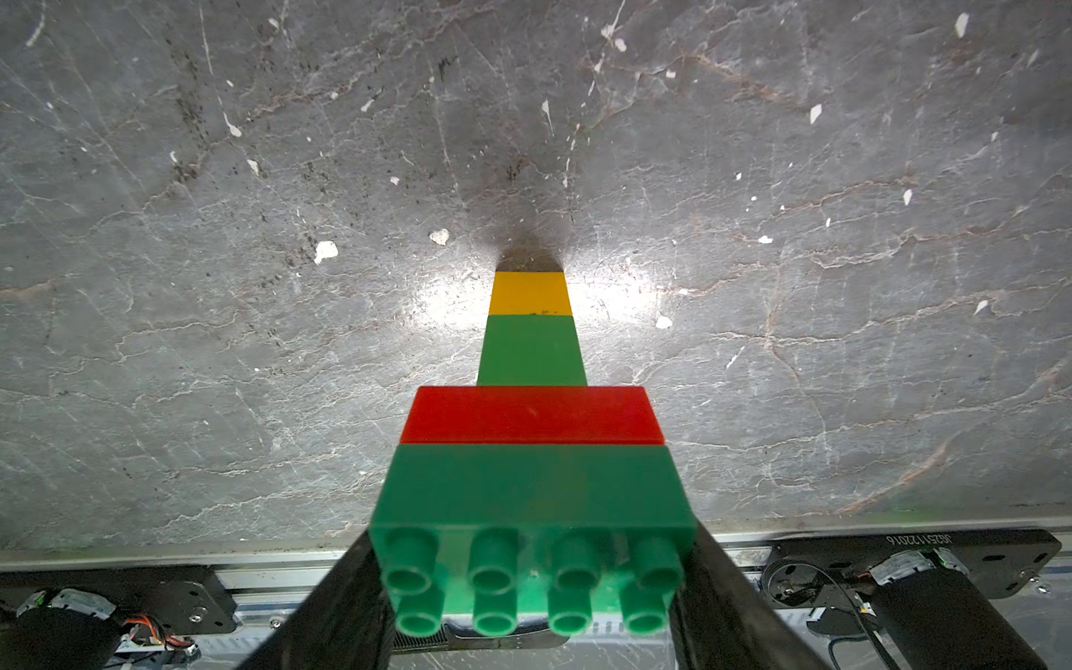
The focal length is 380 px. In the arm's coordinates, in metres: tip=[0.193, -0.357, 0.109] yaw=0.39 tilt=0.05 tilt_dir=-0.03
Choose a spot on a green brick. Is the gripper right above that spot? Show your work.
Green brick: pixel (530, 354)
Spot straight below the gripper: (535, 533)
Gap right in the image ≈ 0.000 m
Gap up in the image ≈ 0.022 m
Image right, in the arm's axes = (cos(yaw), sin(yaw)) = (cos(0.39), sin(0.39)) = (0.925, 0.380)
Image up, in the arm's axes = (-sin(yaw), cos(yaw)) = (-0.380, 0.925)
Move = gap right · image right + gap up · image up = 0.000 · (0.925, 0.380) + 0.022 · (-0.380, 0.925) = (-0.008, 0.020) m
Goal = tip + move = (0.193, -0.357) + (-0.008, 0.020) = (0.185, -0.337) m
Length of the move = √((-0.008)² + 0.020²) = 0.022 m
Lined up (within 0.02 m)? 0.022 ≥ 0.02, so no
